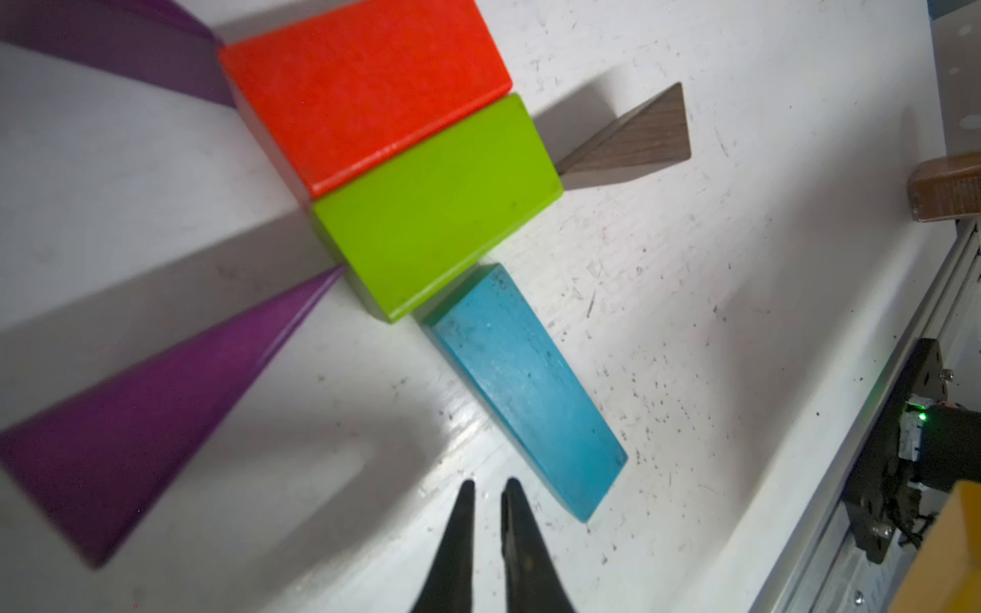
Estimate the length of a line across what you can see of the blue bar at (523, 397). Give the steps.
Physical size ≈ 3.0 cm
Edges: (497, 419), (567, 364)
Size in pixels = √((567 - 497)² + (419 - 364)²) = 89 px
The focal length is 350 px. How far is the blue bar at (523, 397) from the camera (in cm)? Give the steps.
Depth = focal length · physical size / size in pixels = 350 · 3.0 / 89 = 11.8 cm
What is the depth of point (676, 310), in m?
0.167
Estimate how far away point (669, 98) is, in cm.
12.0
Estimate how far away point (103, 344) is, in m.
0.078
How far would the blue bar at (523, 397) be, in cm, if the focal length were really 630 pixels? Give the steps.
Depth = focal length · physical size / size in pixels = 630 · 3.0 / 89 = 21.2 cm
